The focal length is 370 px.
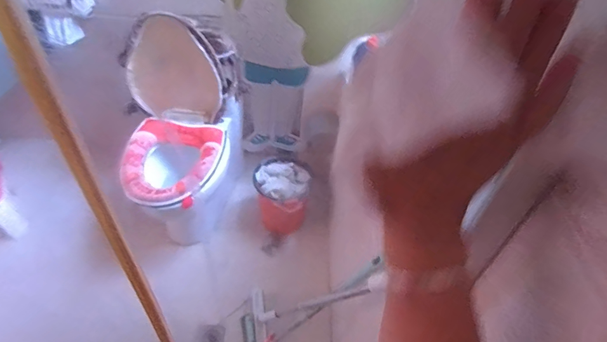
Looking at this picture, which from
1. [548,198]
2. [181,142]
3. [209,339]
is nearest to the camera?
[548,198]

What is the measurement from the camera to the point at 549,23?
0.613ft

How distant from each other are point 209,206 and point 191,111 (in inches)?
16.89

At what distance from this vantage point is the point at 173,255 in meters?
1.622

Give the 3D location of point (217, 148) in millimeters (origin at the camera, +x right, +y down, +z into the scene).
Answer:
(-333, -87, 1431)

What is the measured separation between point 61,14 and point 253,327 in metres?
1.337

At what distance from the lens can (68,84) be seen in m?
1.636

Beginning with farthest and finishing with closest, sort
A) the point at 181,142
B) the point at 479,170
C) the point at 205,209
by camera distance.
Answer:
1. the point at 205,209
2. the point at 181,142
3. the point at 479,170

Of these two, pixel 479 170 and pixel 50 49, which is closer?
pixel 479 170

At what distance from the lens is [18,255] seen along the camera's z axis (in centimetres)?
167.7

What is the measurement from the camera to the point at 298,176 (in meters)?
1.509

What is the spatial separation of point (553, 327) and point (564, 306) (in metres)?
0.018

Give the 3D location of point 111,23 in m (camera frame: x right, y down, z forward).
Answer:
(-0.778, -0.595, 1.497)

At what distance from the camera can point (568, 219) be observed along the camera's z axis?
0.268 metres

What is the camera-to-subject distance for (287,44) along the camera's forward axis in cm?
21.6

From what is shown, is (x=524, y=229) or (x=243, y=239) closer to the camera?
(x=524, y=229)

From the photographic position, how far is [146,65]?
1.350 meters

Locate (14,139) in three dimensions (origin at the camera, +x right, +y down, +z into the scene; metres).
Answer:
(-1.364, -0.148, 1.744)

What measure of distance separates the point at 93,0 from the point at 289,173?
999 mm

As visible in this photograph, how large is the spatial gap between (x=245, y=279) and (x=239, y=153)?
553 mm

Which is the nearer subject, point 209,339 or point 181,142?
point 209,339

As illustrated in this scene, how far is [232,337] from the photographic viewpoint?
1322mm

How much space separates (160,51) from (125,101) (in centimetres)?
60.9
